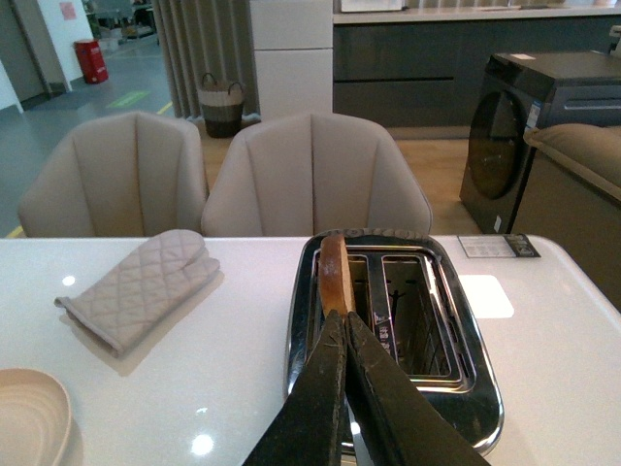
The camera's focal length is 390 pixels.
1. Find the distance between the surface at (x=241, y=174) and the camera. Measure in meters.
~0.838 m.
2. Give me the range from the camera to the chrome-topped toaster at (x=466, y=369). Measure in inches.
~10.8 in.
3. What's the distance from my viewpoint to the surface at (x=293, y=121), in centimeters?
~86.2 cm.
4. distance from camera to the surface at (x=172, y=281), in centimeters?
~60.7 cm.
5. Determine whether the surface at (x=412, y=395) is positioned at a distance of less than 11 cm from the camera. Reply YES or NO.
YES.
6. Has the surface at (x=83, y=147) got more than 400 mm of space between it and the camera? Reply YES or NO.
YES.
